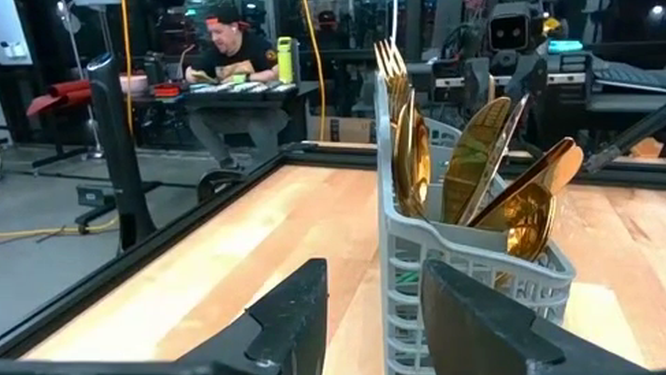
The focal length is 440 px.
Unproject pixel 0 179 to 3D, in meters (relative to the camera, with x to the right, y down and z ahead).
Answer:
(-3.106, -0.072, 4.033)

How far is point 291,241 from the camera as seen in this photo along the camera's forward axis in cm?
54.4

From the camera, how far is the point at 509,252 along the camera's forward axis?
207mm

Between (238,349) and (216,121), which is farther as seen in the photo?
(216,121)

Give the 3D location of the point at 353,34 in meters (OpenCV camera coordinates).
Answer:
(0.167, -1.257, 3.706)

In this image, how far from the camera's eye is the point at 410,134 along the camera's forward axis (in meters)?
0.233

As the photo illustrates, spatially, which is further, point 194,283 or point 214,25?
point 214,25

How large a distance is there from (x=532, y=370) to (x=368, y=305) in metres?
0.368

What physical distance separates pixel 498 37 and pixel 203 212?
446 millimetres

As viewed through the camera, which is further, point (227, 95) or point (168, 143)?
point (168, 143)

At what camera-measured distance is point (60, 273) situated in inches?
93.85

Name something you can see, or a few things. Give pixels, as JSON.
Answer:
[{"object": "basket", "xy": [472, 247]}, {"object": "fork", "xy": [395, 80]}]

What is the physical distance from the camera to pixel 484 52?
0.565m

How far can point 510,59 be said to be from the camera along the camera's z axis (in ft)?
1.789

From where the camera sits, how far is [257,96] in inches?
96.24

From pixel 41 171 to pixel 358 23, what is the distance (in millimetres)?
3306

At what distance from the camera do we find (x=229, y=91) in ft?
8.209

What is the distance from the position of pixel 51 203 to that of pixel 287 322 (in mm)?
4017
